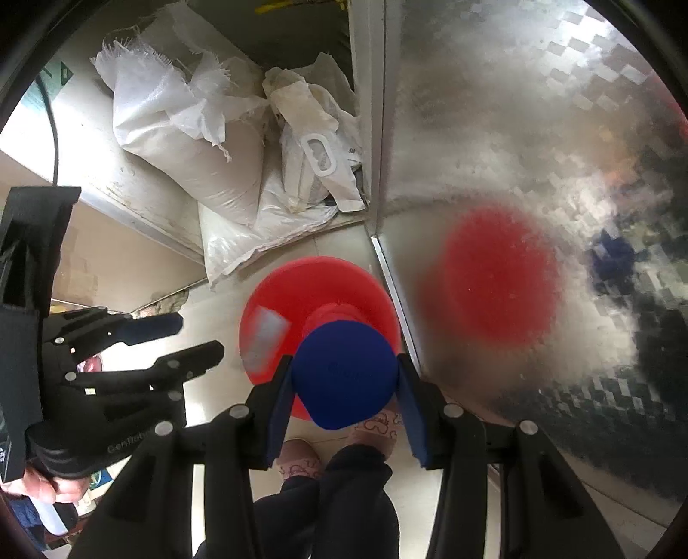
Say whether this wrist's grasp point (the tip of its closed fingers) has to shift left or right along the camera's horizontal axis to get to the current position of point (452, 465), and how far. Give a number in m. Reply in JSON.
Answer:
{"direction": "right", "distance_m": 0.026}

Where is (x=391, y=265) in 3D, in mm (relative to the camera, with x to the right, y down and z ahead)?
(83, -57, 475)

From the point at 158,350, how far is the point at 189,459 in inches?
30.10

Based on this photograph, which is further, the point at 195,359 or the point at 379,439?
the point at 379,439

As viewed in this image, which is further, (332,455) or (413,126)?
(332,455)

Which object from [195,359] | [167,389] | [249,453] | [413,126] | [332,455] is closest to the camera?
[249,453]

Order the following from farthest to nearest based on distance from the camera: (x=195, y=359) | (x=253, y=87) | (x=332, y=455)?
(x=332, y=455) > (x=253, y=87) > (x=195, y=359)

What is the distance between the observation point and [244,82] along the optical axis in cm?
23.0

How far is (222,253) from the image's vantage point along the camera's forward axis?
0.471 m

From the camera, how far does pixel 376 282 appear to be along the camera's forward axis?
0.337 metres

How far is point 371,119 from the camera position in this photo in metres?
0.212

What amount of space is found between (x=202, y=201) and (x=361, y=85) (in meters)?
0.346

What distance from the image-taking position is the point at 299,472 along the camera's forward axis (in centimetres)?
47.8

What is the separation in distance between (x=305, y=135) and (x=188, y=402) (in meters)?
0.703

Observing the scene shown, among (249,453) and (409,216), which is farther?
(409,216)

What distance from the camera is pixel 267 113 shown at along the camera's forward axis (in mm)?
321

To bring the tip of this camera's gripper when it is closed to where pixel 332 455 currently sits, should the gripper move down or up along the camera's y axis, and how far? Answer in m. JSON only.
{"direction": "down", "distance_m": 0.342}

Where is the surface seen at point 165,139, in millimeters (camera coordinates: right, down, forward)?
(-228, -197, 224)

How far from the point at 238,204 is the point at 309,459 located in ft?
1.815

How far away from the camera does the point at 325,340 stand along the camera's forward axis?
0.351 ft

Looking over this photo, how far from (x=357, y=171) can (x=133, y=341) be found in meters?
0.389

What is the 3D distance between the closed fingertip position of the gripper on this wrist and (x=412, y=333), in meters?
0.350

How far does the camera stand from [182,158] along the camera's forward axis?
0.266 meters

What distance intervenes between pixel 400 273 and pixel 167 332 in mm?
351

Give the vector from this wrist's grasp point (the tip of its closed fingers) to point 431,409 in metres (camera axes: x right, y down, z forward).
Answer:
(0.027, 0.001, -0.052)

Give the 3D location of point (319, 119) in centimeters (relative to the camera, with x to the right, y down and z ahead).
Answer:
(-3.8, -24.7, 30.2)

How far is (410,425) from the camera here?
0.084 meters
